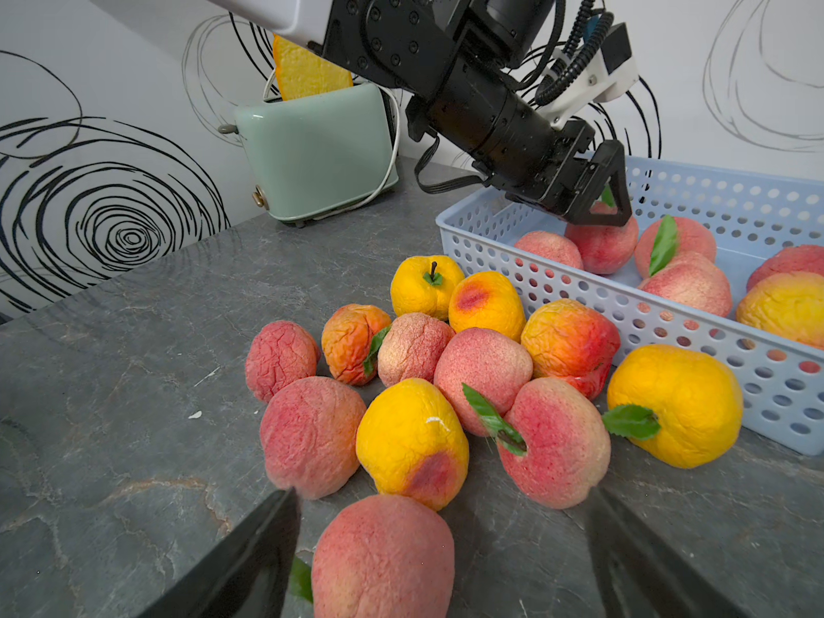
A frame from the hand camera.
If the items were listed from top to bottom as they appear in the image, would the leaf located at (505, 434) come after the orange peach located at (570, 340)?
yes
After a left-right mirror of this image, would the orange peach located at (570, 340) sit in the left or right half?
left
